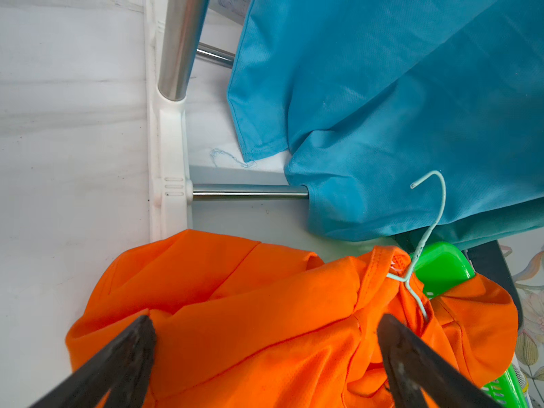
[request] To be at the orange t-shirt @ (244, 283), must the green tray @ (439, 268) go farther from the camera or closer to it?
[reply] closer
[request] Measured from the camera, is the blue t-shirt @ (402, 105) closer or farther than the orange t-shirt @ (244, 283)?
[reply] farther
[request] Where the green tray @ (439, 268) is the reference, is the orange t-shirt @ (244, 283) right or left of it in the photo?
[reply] left
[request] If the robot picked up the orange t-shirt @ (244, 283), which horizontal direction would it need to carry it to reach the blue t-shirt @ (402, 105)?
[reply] right
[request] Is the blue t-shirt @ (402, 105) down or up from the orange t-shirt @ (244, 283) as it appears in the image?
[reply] up
